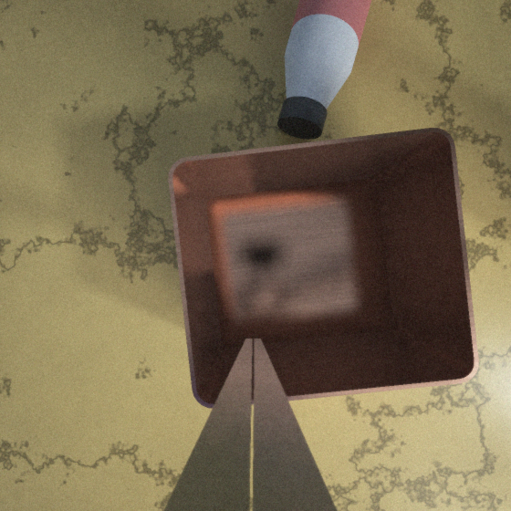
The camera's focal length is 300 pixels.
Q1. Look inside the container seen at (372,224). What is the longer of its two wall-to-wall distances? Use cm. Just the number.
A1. 12.5

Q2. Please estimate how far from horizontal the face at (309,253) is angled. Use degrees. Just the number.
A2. 0

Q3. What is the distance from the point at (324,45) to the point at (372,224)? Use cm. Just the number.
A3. 11.8

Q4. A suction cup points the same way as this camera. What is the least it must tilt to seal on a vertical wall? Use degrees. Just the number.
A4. 89

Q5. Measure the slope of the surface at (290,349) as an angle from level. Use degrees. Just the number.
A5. 90

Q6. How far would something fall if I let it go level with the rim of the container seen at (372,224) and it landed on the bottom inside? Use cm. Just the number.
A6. 8.2

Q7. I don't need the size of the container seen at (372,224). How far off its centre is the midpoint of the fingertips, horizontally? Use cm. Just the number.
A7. 4.2

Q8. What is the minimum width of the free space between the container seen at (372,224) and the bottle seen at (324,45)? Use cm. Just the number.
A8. 2.6

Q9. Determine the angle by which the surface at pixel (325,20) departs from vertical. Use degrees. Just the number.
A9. 83

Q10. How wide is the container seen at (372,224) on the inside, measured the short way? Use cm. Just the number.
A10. 11.1

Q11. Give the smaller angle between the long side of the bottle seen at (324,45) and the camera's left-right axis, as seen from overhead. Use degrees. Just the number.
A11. 74

